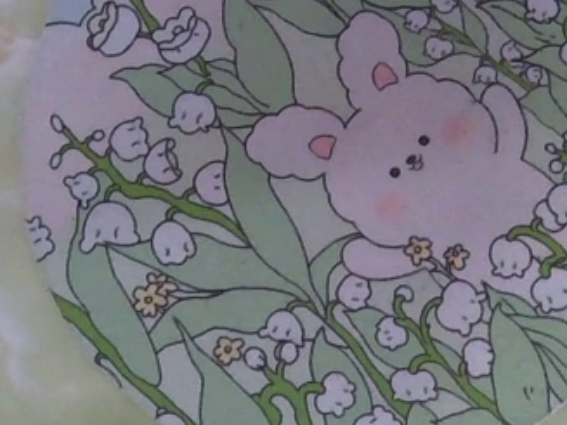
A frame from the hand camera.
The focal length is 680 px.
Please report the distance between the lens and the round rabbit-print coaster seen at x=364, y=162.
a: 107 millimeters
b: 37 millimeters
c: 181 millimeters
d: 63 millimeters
c: 181 millimeters
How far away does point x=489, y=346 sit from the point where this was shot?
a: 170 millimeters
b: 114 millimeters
a: 170 millimeters
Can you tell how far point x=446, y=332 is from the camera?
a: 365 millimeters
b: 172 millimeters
b: 172 millimeters
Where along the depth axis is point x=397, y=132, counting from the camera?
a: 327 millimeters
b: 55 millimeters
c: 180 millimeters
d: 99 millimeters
c: 180 millimeters
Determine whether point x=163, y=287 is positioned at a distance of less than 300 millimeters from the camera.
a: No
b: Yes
b: Yes
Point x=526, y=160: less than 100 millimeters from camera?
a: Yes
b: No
b: No
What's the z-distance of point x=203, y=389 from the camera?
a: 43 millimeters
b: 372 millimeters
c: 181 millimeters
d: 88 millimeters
c: 181 millimeters
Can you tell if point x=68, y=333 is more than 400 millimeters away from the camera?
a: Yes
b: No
b: No
